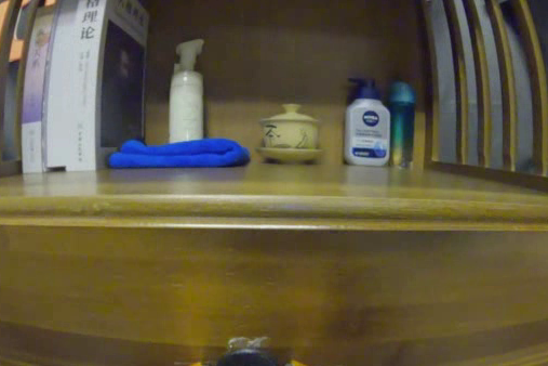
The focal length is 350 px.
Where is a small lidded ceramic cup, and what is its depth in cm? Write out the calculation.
Location: (290, 130)
Edges: (262, 133), (318, 133)
Apparent size = 318 - 262 = 56 px
Real size ≈ 6.8 cm
Distance = focal length × real size / apparent size = 350 × 6.8 / 56 = 42.5 cm
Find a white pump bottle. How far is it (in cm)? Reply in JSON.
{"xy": [186, 96], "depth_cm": 41.2}
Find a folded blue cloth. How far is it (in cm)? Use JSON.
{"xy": [178, 154], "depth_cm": 33.6}
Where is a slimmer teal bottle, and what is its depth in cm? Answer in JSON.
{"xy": [402, 119], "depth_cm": 44.1}
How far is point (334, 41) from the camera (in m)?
0.429
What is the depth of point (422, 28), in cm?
40.2
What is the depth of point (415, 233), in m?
0.129
